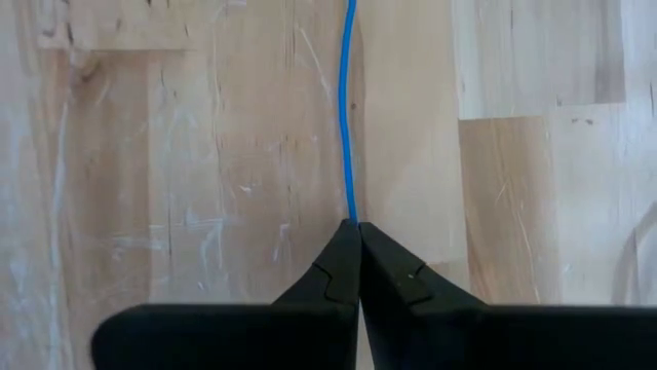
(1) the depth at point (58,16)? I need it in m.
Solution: 0.09
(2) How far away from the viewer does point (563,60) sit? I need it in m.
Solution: 0.14
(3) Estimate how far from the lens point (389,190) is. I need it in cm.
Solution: 12
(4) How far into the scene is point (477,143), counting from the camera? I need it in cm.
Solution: 13
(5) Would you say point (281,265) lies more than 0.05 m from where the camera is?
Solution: yes
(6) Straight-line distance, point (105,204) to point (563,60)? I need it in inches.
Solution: 7
